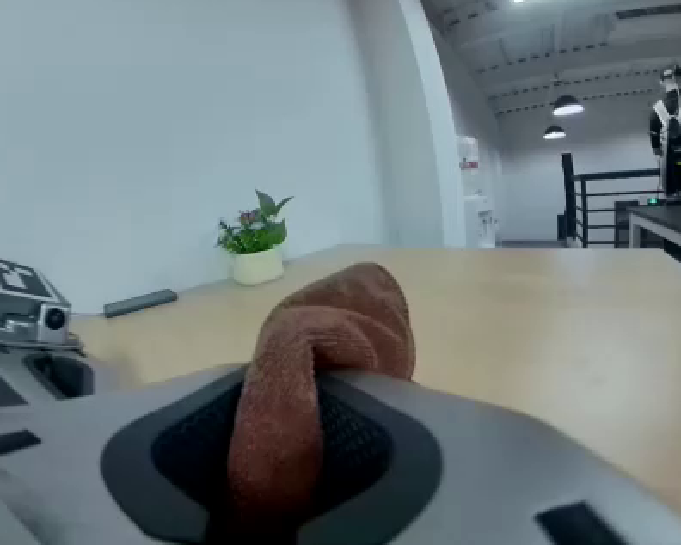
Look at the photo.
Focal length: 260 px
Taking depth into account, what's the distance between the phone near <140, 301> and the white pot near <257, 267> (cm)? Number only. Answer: 28.3
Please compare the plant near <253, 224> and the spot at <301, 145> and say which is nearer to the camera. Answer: plant near <253, 224>
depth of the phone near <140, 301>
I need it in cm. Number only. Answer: 46.5
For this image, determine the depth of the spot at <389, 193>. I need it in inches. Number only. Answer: 54.4
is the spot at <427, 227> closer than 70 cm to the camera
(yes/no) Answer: no
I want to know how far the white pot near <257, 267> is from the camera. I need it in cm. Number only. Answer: 59.3
